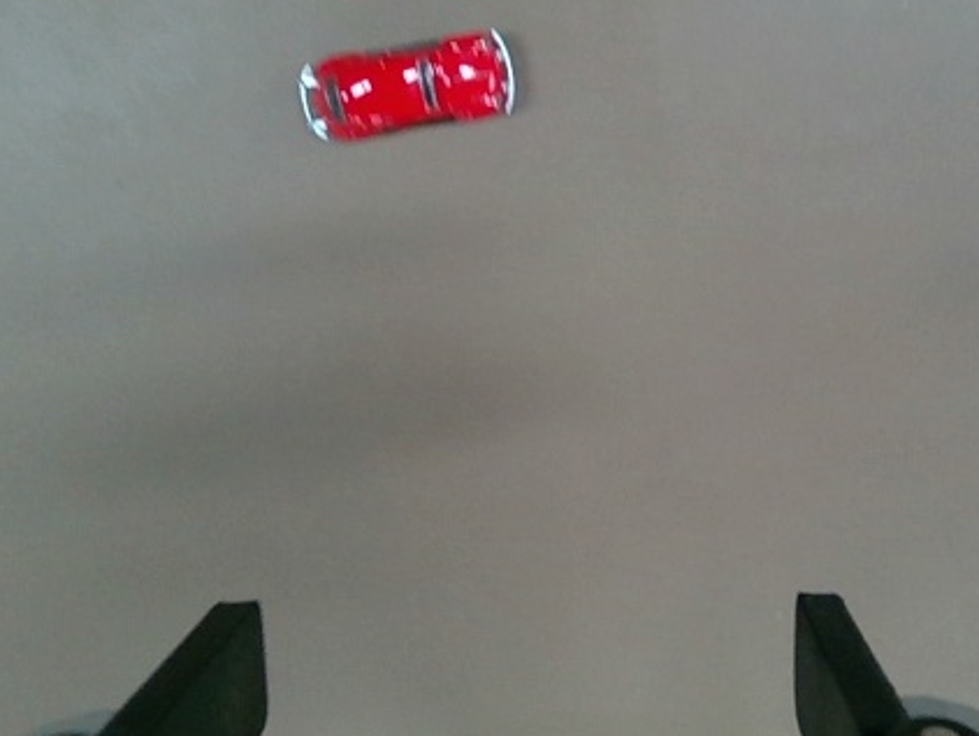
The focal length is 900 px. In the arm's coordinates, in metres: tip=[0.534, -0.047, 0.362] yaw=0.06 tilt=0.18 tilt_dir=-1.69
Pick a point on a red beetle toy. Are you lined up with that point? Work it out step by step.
Red beetle toy: at (409, 87)
Spot straight below the gripper: (594, 212)
Gap right in the picture ≈ -0.097 m
Gap up in the picture ≈ 0.075 m
Picture right, in the arm's axes = (cos(yaw), sin(yaw)) = (cos(0.06), sin(0.06)) = (0.998, 0.060)
Picture up, in the arm's axes = (-sin(yaw), cos(yaw)) = (-0.060, 0.998)
Move = gap right × picture right + gap up × picture up = -0.097 × (0.998, 0.060) + 0.075 × (-0.060, 0.998) = (-0.101, 0.069) m
Goal = tip + move = (0.534, -0.047) + (-0.101, 0.069) = (0.433, 0.022) m
Length of the move = √((-0.101)² + 0.069²) = 0.122 m
Lined up (within 0.02 m)? 0.122 ≥ 0.02, so no
